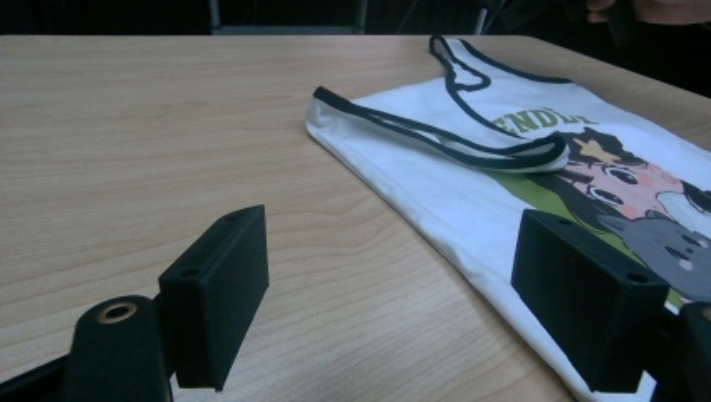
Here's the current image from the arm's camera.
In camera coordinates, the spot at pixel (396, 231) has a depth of 19.4 centimetres.
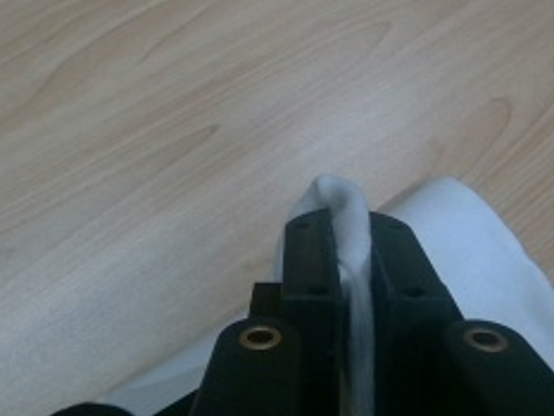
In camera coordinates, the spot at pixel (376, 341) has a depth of 8.0 centimetres.
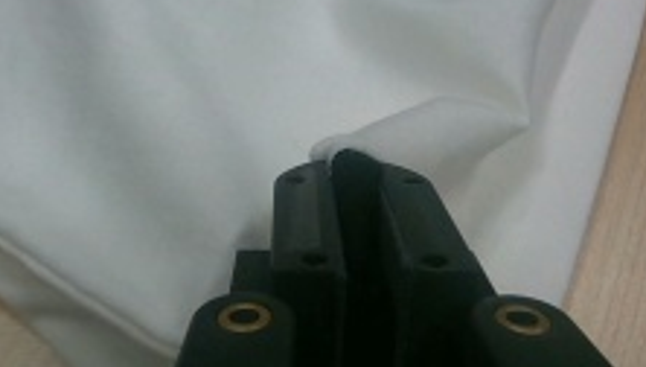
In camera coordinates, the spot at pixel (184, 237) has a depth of 12.0 centimetres.
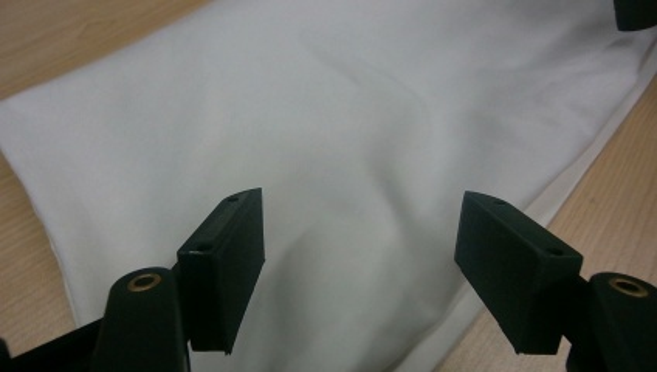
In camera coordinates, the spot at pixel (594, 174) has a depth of 14.0 centimetres.
